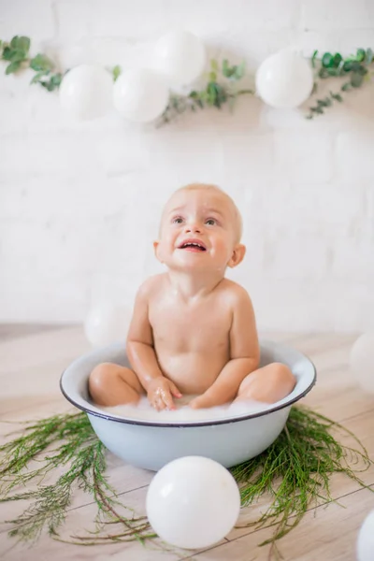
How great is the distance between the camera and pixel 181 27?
1695 millimetres

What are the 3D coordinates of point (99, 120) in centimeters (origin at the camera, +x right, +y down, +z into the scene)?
(-25, -47, 178)

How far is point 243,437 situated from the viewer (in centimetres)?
96

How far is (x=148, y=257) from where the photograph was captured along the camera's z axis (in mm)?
1869

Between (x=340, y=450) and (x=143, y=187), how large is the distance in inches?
39.8

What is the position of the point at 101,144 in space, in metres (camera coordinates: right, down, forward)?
(-0.25, -0.40, 1.80)

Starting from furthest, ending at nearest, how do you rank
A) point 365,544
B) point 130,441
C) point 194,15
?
point 194,15
point 130,441
point 365,544

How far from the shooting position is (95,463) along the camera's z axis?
1.05m

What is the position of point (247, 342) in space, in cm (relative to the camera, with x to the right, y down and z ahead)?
(11, 11, 112)

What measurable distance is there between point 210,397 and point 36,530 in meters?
0.36

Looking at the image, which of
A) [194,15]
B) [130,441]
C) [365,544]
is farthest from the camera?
[194,15]

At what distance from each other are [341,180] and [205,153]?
1.31 ft

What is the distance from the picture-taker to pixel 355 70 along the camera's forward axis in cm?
166

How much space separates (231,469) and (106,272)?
99cm

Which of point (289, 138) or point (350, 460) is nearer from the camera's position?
point (350, 460)

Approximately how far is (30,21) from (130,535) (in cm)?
143

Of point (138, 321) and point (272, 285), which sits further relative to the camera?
point (272, 285)

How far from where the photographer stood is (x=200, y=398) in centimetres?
107

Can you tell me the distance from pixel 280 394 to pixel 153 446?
24 centimetres

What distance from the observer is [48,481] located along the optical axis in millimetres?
1019

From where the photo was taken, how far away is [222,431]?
937 millimetres

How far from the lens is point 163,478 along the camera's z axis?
2.57 feet
